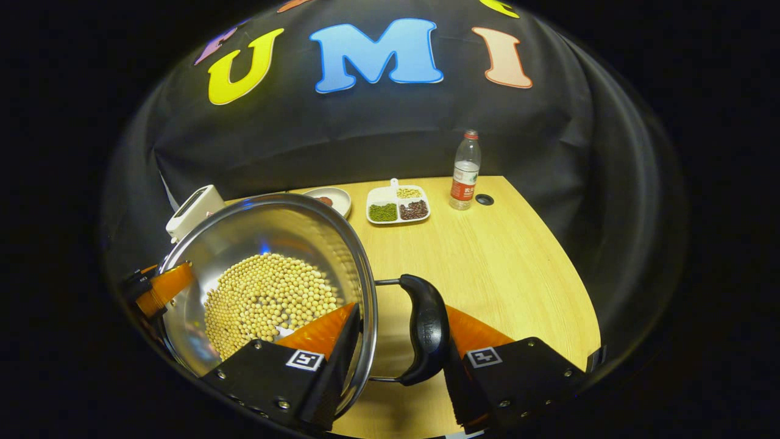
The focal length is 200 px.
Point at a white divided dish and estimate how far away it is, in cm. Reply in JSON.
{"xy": [382, 196], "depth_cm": 54.0}
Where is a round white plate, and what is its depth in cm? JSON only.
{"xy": [337, 194], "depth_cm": 55.6}
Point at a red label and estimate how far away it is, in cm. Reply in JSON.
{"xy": [461, 192], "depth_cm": 45.2}
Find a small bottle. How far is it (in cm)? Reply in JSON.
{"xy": [467, 156], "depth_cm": 39.4}
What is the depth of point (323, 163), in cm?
56.5
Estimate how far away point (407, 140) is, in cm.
52.2
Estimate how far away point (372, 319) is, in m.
0.10
